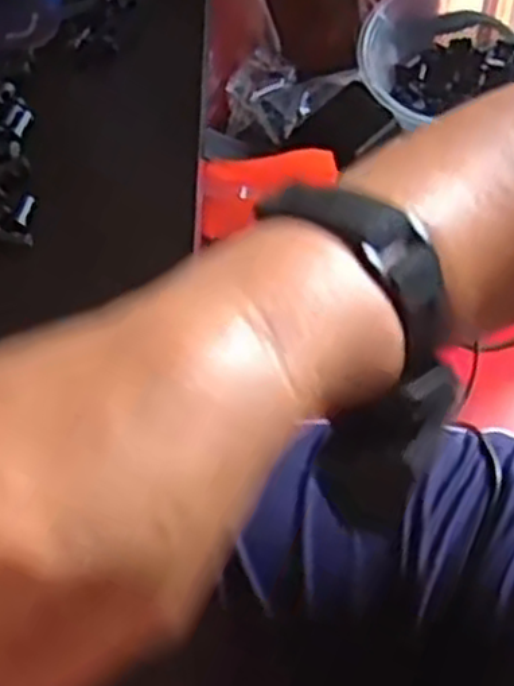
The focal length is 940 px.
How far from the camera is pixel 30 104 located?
0.43 meters

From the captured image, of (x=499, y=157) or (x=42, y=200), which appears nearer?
(x=499, y=157)

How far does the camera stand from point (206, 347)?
245mm

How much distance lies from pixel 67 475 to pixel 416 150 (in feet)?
0.64

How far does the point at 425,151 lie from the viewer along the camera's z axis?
346 mm

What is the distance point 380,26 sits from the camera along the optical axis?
761 mm

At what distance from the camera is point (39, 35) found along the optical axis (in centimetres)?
44.8

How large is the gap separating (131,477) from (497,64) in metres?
0.62

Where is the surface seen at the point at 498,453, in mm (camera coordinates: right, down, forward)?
(125, 57, 504)

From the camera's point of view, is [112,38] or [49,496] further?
[112,38]

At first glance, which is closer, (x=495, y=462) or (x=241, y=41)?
(x=495, y=462)

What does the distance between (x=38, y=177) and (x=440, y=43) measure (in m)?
0.47

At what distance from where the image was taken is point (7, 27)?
460 millimetres

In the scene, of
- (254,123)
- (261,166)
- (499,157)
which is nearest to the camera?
(499,157)

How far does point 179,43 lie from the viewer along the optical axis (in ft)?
1.44

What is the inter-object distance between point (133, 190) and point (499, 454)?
0.24 metres

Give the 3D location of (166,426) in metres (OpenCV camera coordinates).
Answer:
(-0.022, 0.020, 0.233)

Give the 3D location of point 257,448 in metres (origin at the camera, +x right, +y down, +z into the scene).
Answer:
(0.000, 0.026, 0.243)

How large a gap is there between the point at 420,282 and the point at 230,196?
0.31m

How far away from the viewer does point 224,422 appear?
240 millimetres

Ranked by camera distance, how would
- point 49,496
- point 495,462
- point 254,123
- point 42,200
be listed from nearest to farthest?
point 49,496 → point 42,200 → point 495,462 → point 254,123

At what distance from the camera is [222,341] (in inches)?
9.76

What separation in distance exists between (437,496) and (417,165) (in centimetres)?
20.0
